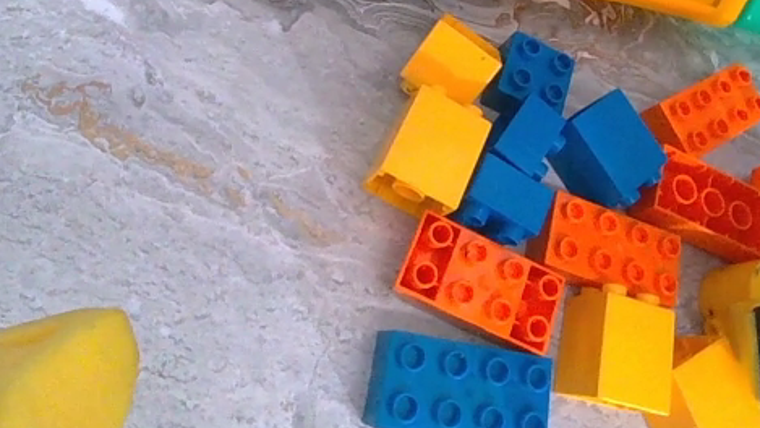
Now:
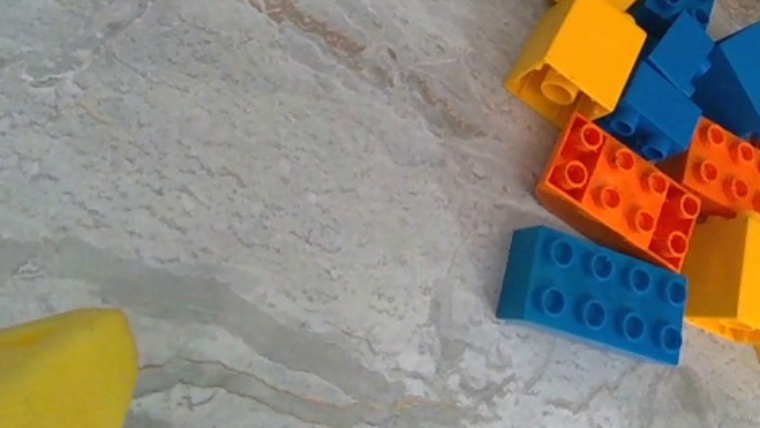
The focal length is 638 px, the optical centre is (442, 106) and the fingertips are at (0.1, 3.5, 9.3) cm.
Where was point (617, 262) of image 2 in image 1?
[472, 358]
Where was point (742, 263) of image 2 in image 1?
[602, 341]
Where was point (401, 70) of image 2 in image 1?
[253, 188]
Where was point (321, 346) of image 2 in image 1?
out of view
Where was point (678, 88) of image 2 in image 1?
[526, 173]
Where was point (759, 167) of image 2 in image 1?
[624, 235]
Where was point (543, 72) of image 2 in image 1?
[388, 176]
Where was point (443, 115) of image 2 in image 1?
[298, 227]
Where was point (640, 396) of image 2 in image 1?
out of view
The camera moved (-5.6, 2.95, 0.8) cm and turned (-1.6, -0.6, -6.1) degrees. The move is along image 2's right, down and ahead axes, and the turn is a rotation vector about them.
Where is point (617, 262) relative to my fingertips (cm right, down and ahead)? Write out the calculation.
Same point in image 1: (472, 358)
Lens distortion: small
Corrected for the turn = (472, 358) rotated by (1.6, 0.6, 6.1) degrees = (453, 340)
Disparity in x = 453 - 617 = -164 px
Pixels from centre = 453 - 442 = 11 px
Depth = (focal length * move right - pixels from centre * move ahead) / disparity = (638 * (-5.6) - 11 * 0.8) / (-164) = (-3572.8 - 8.8) / (-164) = -3581.6 / (-164) = 21.8 cm
Right of the camera = (x - centre x) * depth / focal length = (617 - 442) * 21.8 / 638 = 6.0 cm
Down from the camera = (y - centre y) * depth / focal length = (262 - 106) * 21.8 / 638 = 5.3 cm
Offset = (right, down, depth) - fingertips = (6.0, 5.3, 21.8) - (0.1, 3.5, 9.3) = (5.9, 1.8, 12.5) cm
Would the fingertips close on that exact spot? no
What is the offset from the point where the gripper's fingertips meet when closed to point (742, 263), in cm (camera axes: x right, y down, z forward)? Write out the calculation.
Same point in image 1: (602, 341)
Lens distortion: small
Corrected for the turn = (602, 341) rotated by (1.6, 0.6, 6.1) degrees = (583, 337)
Disparity in x = 583 - 742 = -159 px
Pixels from centre = 583 - 442 = 141 px
Depth = (focal length * move right - pixels from centre * move ahead) / disparity = (638 * (-5.6) - 141 * 0.8) / (-159) = (-3572.8 - 112.8) / (-159) = -3685.6 / (-159) = 23.2 cm
Right of the camera = (x - centre x) * depth / focal length = (742 - 442) * 23.2 / 638 = 10.9 cm
Down from the camera = (y - centre y) * depth / focal length = (263 - 106) * 23.2 / 638 = 5.7 cm
Offset = (right, down, depth) - fingertips = (10.9, 5.7, 23.2) - (0.1, 3.5, 9.3) = (10.8, 2.2, 13.9) cm
Would the fingertips close on that exact spot? no
